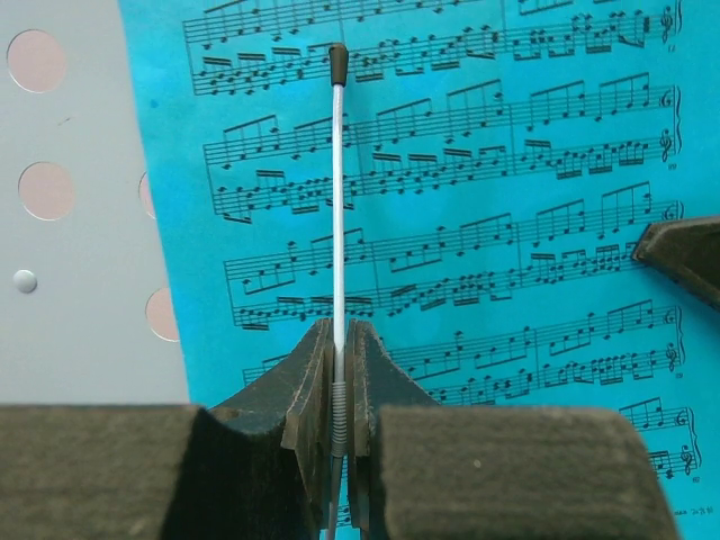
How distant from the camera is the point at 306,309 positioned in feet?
0.543

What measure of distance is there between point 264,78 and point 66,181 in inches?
3.20

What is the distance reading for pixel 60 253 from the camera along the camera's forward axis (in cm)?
16.1

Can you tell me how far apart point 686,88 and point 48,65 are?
0.752 feet

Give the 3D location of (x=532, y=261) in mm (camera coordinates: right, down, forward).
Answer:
(64, -5, 166)

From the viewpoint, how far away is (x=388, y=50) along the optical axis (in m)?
0.152

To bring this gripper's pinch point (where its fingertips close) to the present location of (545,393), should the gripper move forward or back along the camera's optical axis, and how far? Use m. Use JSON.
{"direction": "forward", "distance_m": 0.025}

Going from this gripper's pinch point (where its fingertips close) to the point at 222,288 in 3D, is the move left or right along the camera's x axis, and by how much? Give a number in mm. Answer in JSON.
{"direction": "left", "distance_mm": 46}

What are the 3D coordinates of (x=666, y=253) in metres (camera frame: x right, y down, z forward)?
(0.110, -0.008, 0.159)

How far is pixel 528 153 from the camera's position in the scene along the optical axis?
160mm

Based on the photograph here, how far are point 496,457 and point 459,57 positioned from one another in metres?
0.154

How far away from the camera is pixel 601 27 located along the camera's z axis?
0.507 ft

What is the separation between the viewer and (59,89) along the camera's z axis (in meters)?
0.156

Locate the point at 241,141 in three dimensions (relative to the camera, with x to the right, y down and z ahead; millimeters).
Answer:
(-43, -48, 156)

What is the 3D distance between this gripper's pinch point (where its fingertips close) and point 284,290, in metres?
0.031

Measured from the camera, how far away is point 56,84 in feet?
0.511

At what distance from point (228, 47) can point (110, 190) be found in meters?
0.067

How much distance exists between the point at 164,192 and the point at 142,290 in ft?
0.127

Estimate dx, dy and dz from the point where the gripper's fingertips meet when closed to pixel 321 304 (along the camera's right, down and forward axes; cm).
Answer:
(-0.9, -0.8, 1.6)

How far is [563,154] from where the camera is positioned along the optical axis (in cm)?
16.1

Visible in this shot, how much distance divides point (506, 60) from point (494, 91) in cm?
1.2

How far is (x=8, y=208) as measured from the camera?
0.514 ft
